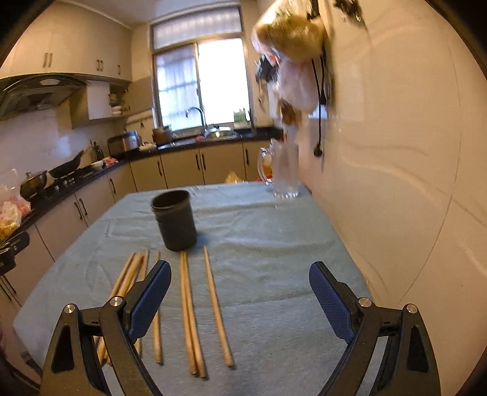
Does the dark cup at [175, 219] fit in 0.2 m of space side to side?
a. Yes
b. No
a
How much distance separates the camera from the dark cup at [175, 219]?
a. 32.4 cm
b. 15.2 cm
a
